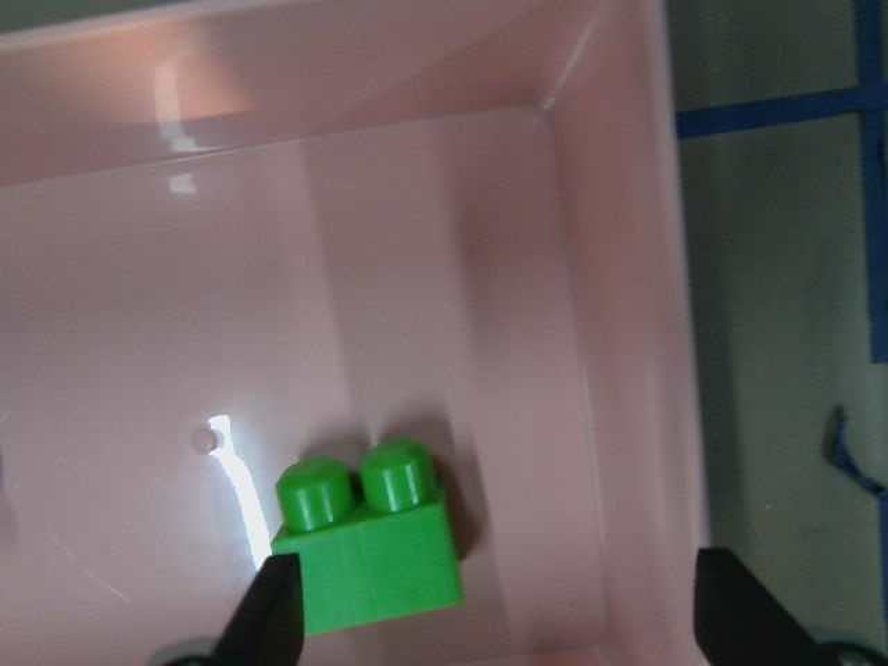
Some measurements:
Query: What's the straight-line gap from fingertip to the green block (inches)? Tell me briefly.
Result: Roughly 3.2 inches.
